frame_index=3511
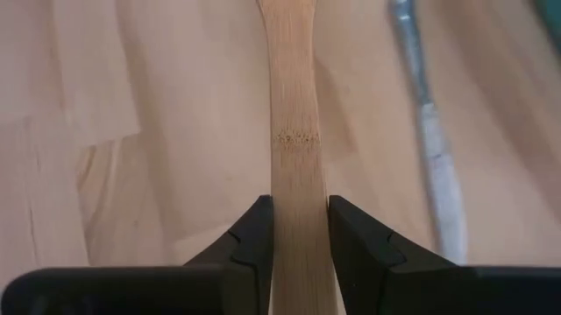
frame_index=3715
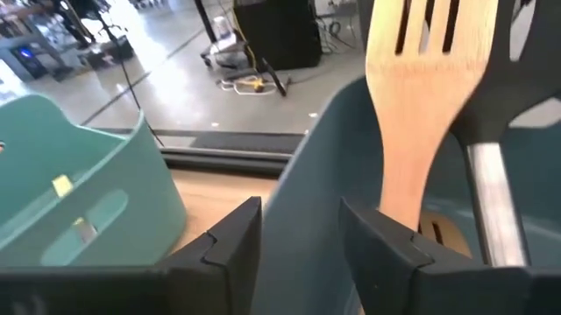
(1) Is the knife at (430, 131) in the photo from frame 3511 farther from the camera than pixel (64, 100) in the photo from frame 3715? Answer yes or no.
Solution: no
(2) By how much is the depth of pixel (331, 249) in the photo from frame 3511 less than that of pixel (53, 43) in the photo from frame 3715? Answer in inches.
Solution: 153.6 inches
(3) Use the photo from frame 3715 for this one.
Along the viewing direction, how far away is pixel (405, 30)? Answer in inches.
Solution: around 5.8 inches
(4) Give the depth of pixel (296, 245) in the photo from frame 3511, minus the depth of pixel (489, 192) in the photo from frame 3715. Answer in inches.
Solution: -1.8 inches
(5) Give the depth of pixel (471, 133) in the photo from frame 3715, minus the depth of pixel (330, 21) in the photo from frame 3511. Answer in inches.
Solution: -3.0 inches
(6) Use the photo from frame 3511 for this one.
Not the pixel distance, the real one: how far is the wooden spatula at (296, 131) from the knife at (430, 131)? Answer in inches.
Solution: around 5.6 inches
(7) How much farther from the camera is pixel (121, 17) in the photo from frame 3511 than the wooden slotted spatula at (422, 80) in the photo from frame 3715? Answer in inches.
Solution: 3.1 inches
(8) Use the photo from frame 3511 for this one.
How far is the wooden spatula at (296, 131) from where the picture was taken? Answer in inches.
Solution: around 4.2 inches
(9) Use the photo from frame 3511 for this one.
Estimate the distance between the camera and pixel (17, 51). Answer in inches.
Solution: around 8.1 inches
